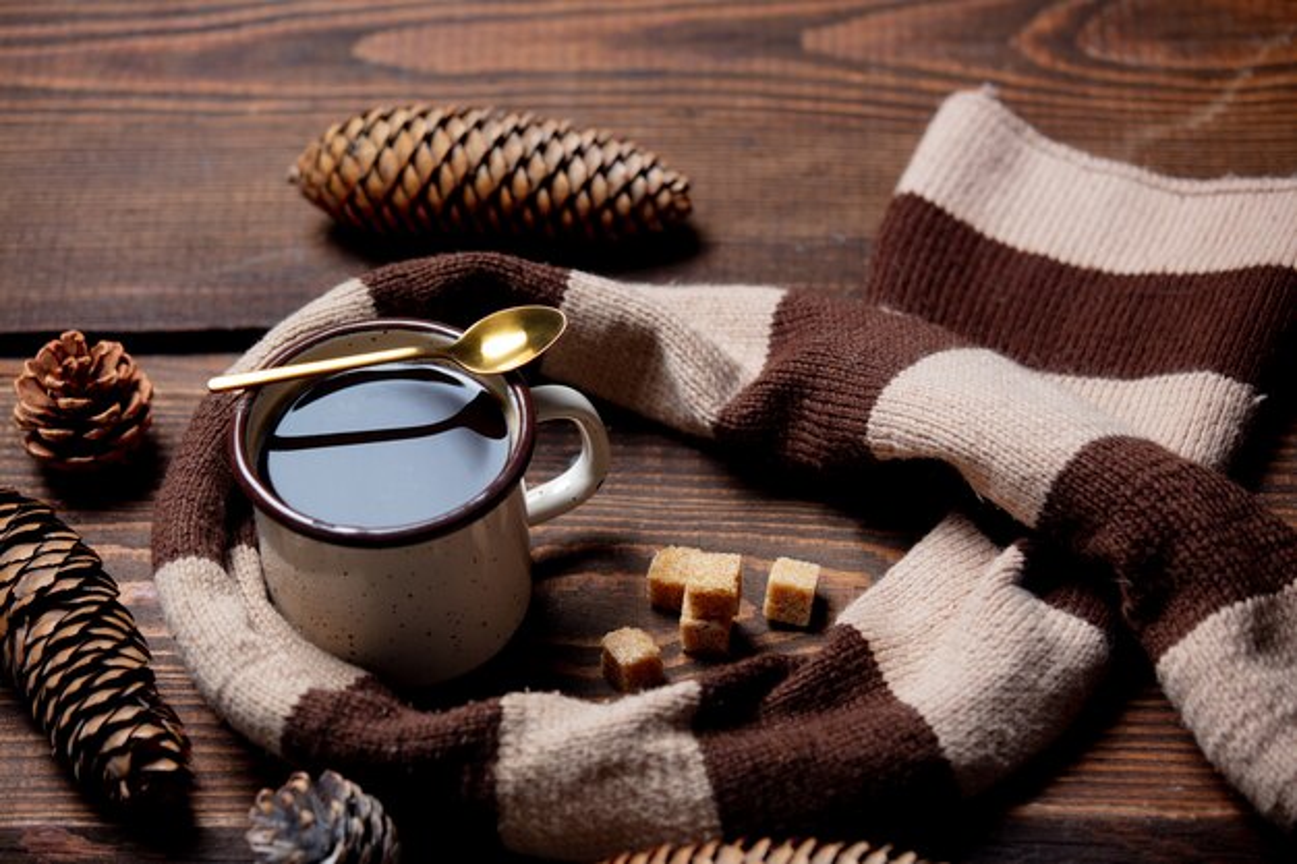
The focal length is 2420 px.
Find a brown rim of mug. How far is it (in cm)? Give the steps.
Location: (396, 531)
Edges: (231, 458), (531, 452)
Size in pixels = √((531 − 231)² + (458 − 452)²) = 300 px
Physical size ≈ 7.9 cm
Depth = focal length × physical size / size in pixels = 2420 × 7.9 / 300 = 63.7 cm
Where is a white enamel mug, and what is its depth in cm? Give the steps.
Location: (413, 564)
Edges: (276, 606), (599, 427)
Size in pixels = √((599 − 276)² + (606 − 427)²) = 369 px
Physical size ≈ 10.1 cm
Depth = focal length × physical size / size in pixels = 2420 × 10.1 / 369 = 66.2 cm
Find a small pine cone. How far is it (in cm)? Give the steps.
Location: (487, 177)
Edges: (297, 164), (686, 189)
Size in pixels = √((686 − 297)² + (189 − 164)²) = 390 px
Physical size ≈ 13.3 cm
Depth = focal length × physical size / size in pixels = 2420 × 13.3 / 390 = 82.5 cm
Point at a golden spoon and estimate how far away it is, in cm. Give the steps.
Location: (469, 349)
Edges: (208, 386), (564, 324)
Size in pixels = √((564 − 208)² + (386 − 324)²) = 361 px
Physical size ≈ 10.4 cm
Depth = focal length × physical size / size in pixels = 2420 × 10.4 / 361 = 69.7 cm
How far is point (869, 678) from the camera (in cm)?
68.4
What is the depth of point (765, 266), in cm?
83.2
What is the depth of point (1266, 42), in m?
0.907
